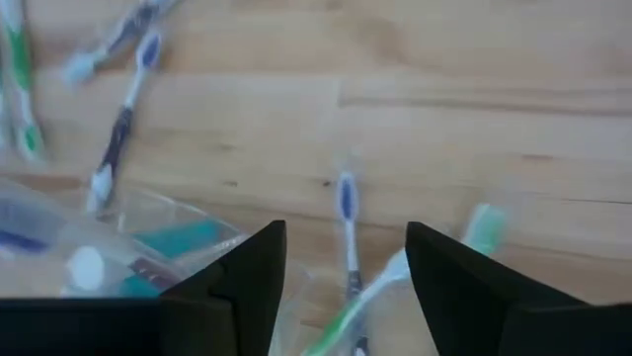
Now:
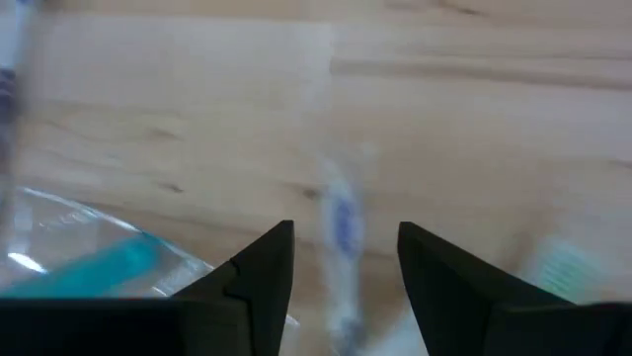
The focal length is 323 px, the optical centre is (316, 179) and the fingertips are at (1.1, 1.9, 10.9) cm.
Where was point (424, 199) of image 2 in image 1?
[401, 183]
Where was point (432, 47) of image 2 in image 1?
[402, 88]
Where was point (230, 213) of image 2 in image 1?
[270, 199]
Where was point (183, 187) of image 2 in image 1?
[238, 182]
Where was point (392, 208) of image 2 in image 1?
[381, 190]
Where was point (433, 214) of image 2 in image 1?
[407, 193]
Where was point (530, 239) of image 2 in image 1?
[469, 206]
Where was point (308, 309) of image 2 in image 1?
[324, 265]
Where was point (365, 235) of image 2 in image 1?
[364, 211]
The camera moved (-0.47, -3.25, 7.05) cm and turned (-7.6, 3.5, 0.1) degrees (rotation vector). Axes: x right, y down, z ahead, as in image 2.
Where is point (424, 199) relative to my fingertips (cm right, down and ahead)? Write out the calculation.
In image 1: (401, 183)
Lens distortion: small
With the camera's turn undone = (401, 183) rotated by (7.6, -3.5, -0.1) degrees = (381, 140)
Disparity in y = 140 - 199 = -59 px
Pixels from centre = 140 - 179 = -39 px
Depth = (focal length * move down - pixels from centre * move ahead) / disparity = (323 * (-3.25) - (-39) * 7.05) / (-59) = (-1049.75 - (-274.95)) / (-59) = -774.8 / (-59) = 13.1 cm
Right of the camera = (x - centre x) * depth / focal length = (424 - 316) * 13.1 / 323 = 4.4 cm
Down from the camera = (y - centre y) * depth / focal length = (199 - 179) * 13.1 / 323 = 0.8 cm
Offset = (right, down, depth) - fingertips = (4.4, 0.8, 13.1) - (1.1, 1.9, 10.9) = (3.3, -1.1, 2.2) cm
Would the fingertips close on that exact spot? no
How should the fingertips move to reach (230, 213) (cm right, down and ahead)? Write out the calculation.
In image 1: (270, 199)
Lens distortion: small
With the camera's turn undone = (270, 199) rotated by (7.6, -3.5, -0.1) degrees = (250, 156)
Disparity in y = 156 - 213 = -57 px
Pixels from centre = 156 - 179 = -23 px
Depth = (focal length * move down - pixels from centre * move ahead) / disparity = (323 * (-3.25) - (-23) * 7.05) / (-57) = (-1049.75 - (-162.15)) / (-57) = -887.6 / (-57) = 15.6 cm
Right of the camera = (x - centre x) * depth / focal length = (230 - 316) * 15.6 / 323 = -4.2 cm
Down from the camera = (y - centre y) * depth / focal length = (213 - 179) * 15.6 / 323 = 1.6 cm
Offset = (right, down, depth) - fingertips = (-4.2, 1.6, 15.6) - (1.1, 1.9, 10.9) = (-5.3, -0.3, 4.7) cm
Would the fingertips close on that exact spot? no
